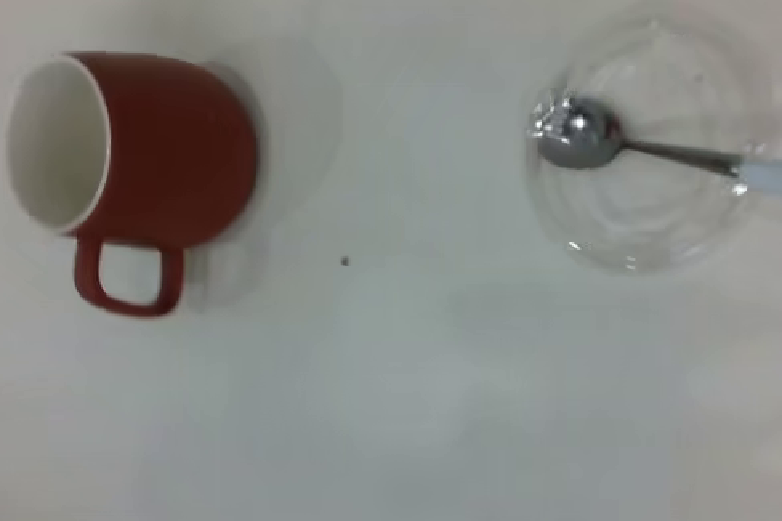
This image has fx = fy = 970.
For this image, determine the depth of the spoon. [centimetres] 36.2 cm.
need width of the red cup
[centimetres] 10.9 cm.
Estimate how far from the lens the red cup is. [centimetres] 41.1 cm.
